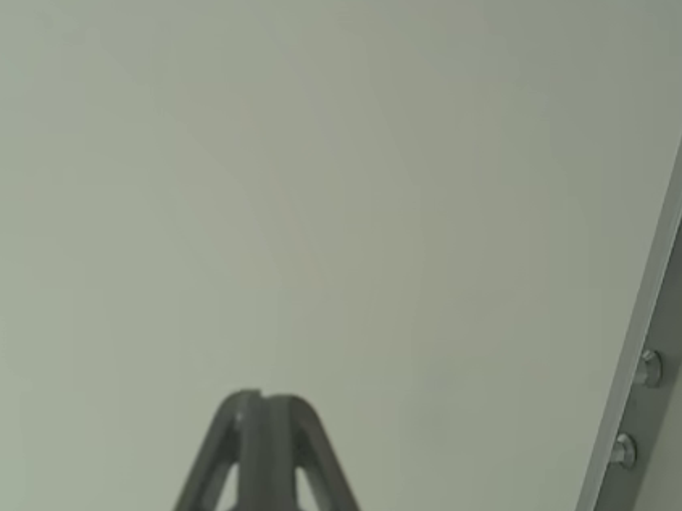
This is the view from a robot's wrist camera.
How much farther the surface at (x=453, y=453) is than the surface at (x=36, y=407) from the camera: one hundred ten millimetres.
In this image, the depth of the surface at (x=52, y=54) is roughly five hundred sixty-seven millimetres.
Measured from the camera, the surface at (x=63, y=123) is five hundred eighty-five millimetres away.
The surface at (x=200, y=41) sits five hundred eighty-nine millimetres from the camera.
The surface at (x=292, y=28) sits six hundred millimetres from the camera.
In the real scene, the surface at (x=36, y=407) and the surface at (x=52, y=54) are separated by two hundred ninety-seven millimetres, point to point.
